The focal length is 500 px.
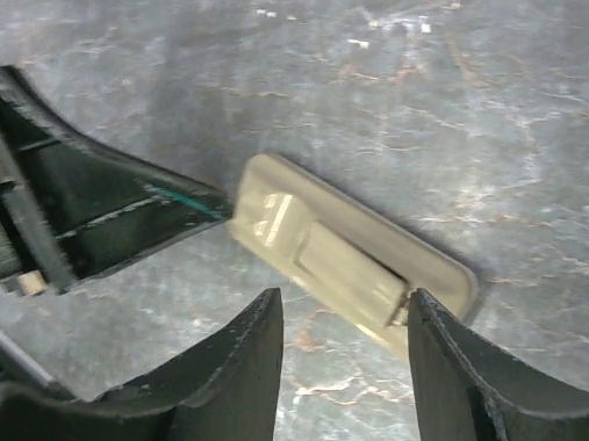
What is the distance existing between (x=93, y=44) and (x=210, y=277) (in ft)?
0.61

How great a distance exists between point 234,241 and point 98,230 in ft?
0.25

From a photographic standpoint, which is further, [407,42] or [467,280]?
[407,42]

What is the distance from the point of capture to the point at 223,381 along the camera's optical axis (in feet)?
0.27

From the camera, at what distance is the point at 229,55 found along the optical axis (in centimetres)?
29.1

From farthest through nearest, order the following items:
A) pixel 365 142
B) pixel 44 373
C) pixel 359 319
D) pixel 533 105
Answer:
pixel 44 373 → pixel 365 142 → pixel 359 319 → pixel 533 105

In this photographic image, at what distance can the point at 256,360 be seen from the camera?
0.10m

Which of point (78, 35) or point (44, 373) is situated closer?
point (78, 35)

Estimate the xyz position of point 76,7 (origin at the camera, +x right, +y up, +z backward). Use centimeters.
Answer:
(-15.0, 14.8, -37.3)

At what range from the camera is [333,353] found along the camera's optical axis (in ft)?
0.83

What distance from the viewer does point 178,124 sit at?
0.32 metres

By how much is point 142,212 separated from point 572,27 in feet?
0.66

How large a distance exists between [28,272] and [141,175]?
61 millimetres

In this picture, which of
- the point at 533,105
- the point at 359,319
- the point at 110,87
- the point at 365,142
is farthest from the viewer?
the point at 110,87

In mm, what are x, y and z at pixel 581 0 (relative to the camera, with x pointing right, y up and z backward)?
(111, 85, -186)

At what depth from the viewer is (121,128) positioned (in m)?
0.35

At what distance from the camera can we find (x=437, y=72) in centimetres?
22.0

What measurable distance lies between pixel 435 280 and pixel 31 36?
0.36 m

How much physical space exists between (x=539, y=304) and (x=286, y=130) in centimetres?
15.2

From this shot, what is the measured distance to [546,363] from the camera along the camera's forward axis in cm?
19.3

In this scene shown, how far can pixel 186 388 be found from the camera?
3.10 inches

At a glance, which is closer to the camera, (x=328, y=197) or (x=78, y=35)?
(x=328, y=197)

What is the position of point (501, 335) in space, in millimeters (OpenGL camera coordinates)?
(88, -49, -204)
